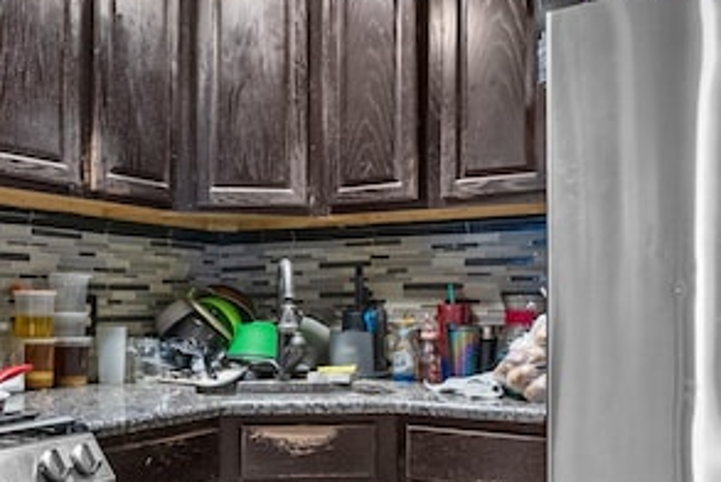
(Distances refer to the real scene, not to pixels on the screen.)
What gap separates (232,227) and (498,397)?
1.17 metres

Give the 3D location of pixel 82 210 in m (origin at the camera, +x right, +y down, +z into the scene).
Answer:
(-0.77, -0.09, 2.36)

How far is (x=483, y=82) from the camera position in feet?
7.86

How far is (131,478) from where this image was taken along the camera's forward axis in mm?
1670

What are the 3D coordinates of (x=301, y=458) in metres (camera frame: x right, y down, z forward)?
(-0.14, 0.50, 1.97)

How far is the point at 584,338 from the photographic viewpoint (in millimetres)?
1592

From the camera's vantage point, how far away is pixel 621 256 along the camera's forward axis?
1.57 meters

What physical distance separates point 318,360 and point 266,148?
0.66 m

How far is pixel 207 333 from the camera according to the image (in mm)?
2595

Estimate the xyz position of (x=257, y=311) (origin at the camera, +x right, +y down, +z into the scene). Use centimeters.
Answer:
(-34, 23, 286)

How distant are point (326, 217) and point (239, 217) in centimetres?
25

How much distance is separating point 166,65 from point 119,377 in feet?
2.84

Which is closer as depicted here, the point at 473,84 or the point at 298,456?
the point at 298,456

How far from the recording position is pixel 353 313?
2.71 meters

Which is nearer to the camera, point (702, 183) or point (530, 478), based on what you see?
point (702, 183)

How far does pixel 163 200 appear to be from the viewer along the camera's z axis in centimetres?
235

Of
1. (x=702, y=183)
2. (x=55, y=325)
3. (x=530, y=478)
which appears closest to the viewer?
(x=702, y=183)

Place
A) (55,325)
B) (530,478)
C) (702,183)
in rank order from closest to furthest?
1. (702,183)
2. (530,478)
3. (55,325)

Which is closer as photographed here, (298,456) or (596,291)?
(596,291)

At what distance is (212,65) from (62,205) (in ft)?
1.92

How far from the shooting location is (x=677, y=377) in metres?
1.50

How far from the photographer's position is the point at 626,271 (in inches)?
61.4

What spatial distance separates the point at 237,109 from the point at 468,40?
25.1 inches
